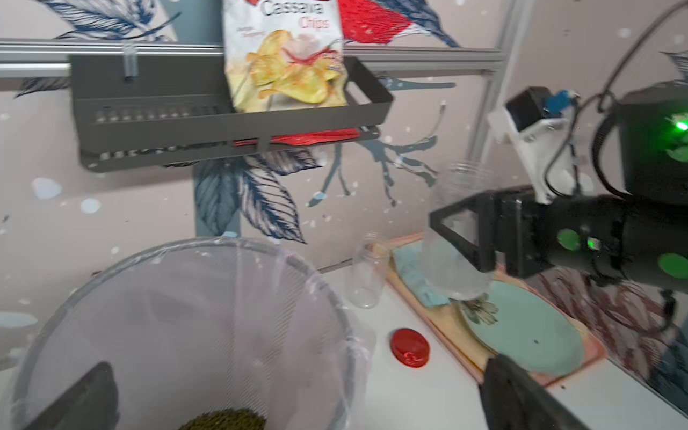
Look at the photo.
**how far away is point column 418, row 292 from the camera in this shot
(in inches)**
About 29.5 inches.

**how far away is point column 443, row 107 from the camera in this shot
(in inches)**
About 32.4 inches.

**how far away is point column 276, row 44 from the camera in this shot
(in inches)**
About 17.4 inches.

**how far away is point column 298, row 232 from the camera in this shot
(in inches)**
About 29.6 inches.

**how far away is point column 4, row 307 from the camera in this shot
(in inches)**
About 19.1 inches.

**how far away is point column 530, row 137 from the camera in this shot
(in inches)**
About 13.1 inches.

